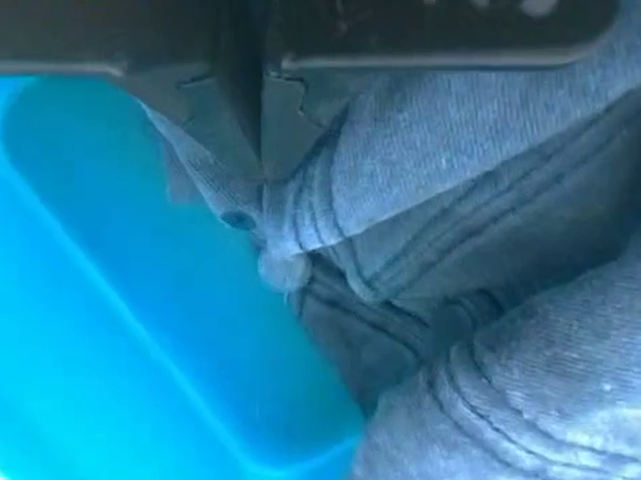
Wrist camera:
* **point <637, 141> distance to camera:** 0.09 metres.
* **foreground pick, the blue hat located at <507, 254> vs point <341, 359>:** The blue hat located at <507, 254>.
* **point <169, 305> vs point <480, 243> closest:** Point <480, 243>.
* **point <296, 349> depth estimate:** 0.14 metres.
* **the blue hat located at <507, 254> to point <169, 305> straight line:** 0.10 metres.
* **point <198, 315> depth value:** 0.13 metres.
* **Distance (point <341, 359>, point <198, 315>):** 0.05 metres.
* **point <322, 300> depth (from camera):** 0.13 metres.
